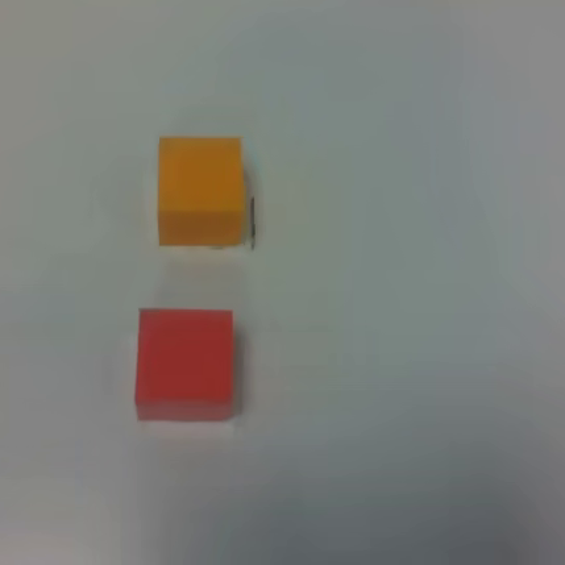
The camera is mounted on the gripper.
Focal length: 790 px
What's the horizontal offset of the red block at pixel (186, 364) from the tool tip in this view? 1.0 in to the left
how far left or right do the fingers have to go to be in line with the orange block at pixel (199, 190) 0.9 in to the left
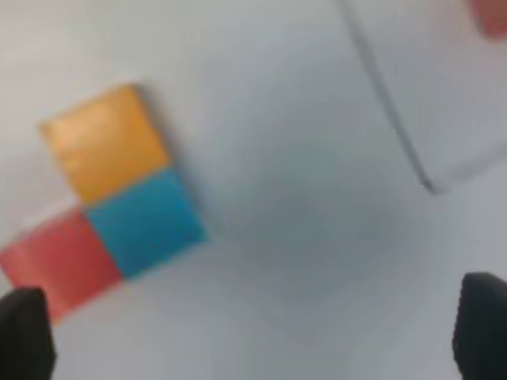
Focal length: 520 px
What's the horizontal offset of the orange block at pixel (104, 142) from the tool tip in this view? 2.2 in to the left
